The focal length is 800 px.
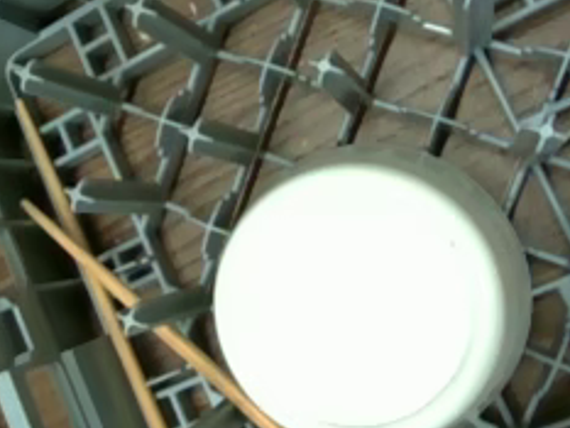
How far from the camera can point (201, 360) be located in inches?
13.37

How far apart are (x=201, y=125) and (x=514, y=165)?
5.28 inches

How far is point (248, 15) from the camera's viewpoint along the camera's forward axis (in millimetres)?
373

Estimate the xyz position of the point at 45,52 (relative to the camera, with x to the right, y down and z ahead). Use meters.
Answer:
(-0.121, -0.081, 0.388)

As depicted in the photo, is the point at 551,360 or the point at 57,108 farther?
the point at 57,108

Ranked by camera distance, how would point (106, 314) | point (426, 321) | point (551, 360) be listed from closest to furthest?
point (426, 321) < point (551, 360) < point (106, 314)

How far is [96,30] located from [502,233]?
0.217m

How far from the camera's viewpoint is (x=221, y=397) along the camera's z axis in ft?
1.198

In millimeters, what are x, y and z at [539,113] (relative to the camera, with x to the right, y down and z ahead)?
(102, -41, 342)

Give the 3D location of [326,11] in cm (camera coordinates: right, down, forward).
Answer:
(1.8, -9.3, 36.9)

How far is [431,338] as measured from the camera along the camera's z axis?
0.869 ft

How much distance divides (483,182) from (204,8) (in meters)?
0.150

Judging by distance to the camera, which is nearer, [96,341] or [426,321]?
[426,321]

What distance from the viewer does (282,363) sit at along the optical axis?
27.2cm

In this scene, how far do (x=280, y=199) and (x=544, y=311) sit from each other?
13.5 centimetres

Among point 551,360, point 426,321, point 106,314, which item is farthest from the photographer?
point 106,314

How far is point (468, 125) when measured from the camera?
0.347m

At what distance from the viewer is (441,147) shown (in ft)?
1.162

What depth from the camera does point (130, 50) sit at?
37.8 cm

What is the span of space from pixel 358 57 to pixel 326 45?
16 millimetres

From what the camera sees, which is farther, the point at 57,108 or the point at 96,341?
the point at 57,108

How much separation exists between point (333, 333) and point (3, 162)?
185 millimetres

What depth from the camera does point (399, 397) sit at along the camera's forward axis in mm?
266
